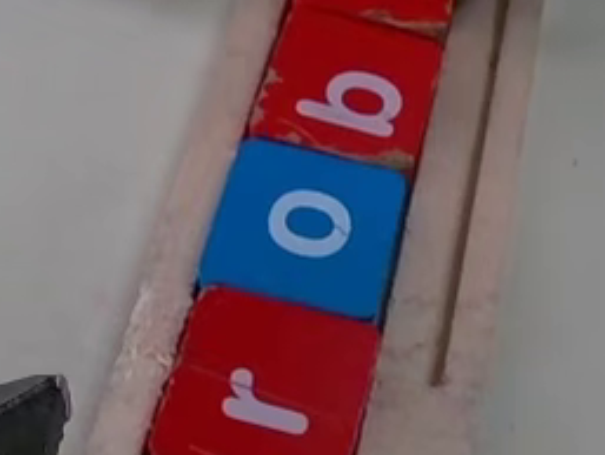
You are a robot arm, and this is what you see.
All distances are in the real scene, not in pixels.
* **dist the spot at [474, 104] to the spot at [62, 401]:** 4 inches
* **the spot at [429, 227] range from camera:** 6 inches
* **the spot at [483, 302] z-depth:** 6 inches
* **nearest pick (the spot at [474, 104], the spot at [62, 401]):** The spot at [62, 401]
